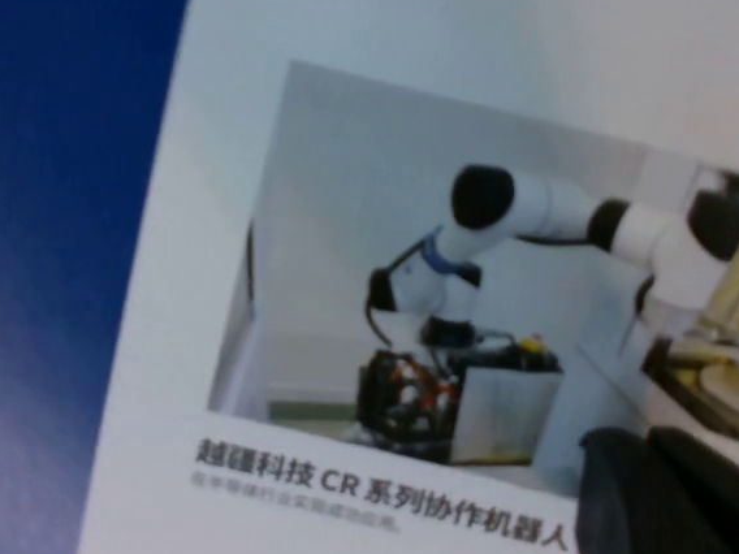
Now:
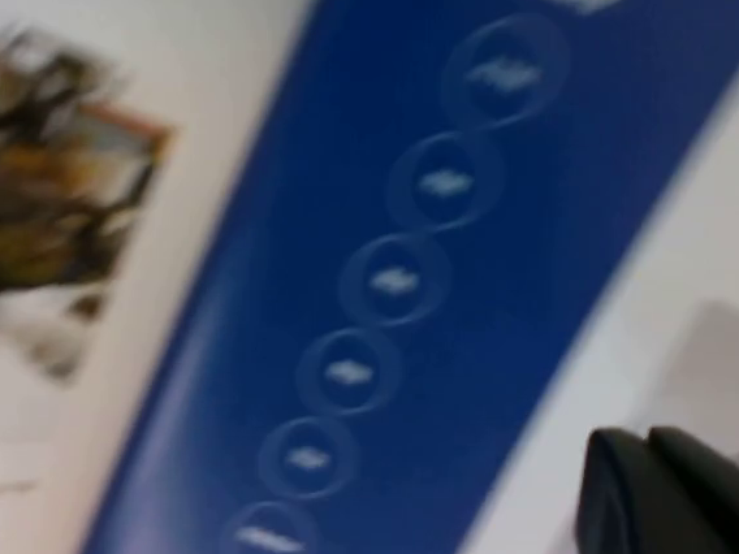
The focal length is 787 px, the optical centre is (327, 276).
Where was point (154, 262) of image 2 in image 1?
out of view
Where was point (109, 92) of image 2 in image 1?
out of view
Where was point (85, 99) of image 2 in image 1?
out of view
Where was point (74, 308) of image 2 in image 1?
out of view
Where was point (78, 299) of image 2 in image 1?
out of view
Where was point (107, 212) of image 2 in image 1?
out of view
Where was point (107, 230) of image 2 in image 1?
out of view
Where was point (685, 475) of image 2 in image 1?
on the gripper
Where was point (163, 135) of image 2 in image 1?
out of view
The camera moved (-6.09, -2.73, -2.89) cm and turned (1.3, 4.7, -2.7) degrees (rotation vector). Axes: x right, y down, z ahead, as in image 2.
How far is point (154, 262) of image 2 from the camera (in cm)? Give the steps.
Match in image 1: out of view, so can't triangulate
Estimated depth ≈ 16.4 cm
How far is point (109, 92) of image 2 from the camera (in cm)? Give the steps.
Match in image 1: out of view, so can't triangulate
Estimated depth ≈ 15.9 cm
